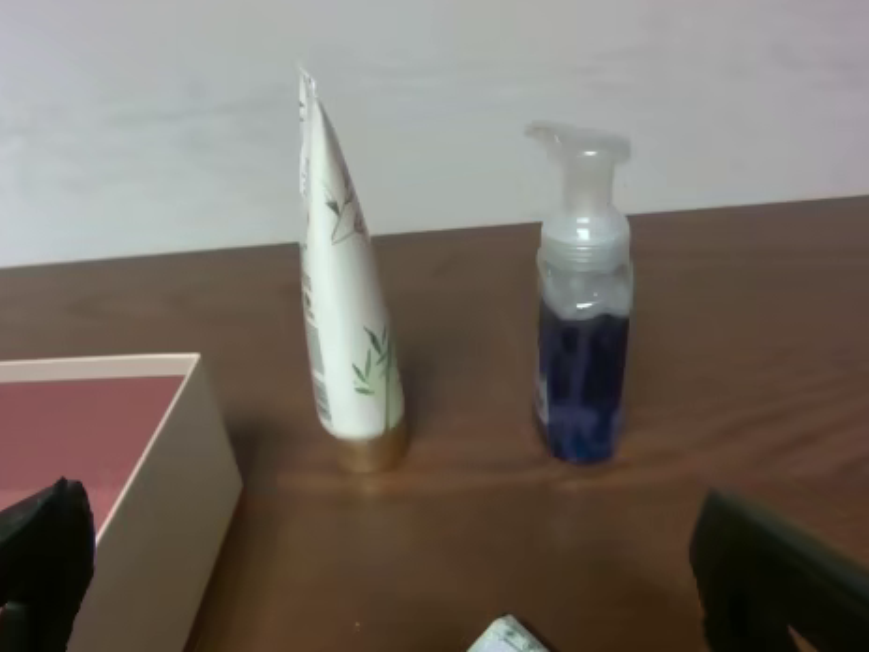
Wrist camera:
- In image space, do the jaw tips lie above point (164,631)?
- yes
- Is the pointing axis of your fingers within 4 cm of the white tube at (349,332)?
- no
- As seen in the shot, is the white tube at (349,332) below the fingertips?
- no
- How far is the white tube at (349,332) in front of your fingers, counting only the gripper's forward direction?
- 8 in
